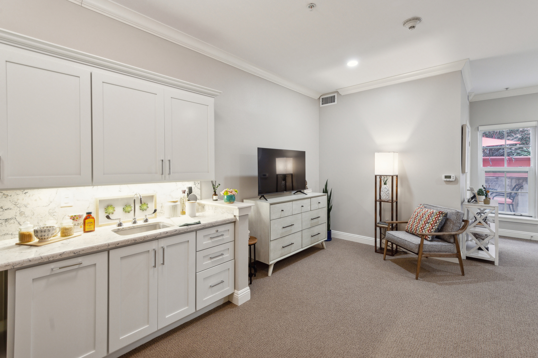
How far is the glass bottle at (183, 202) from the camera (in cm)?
255.7
